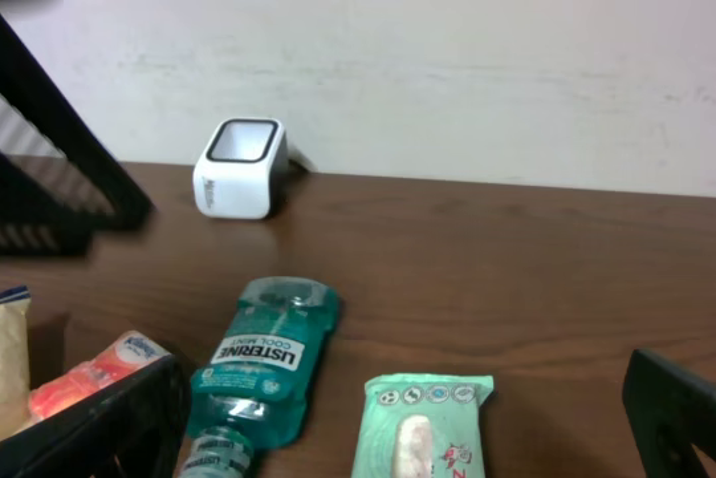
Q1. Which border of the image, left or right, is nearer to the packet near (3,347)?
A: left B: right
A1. A

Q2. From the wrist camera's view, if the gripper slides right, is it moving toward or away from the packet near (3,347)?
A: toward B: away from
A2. B

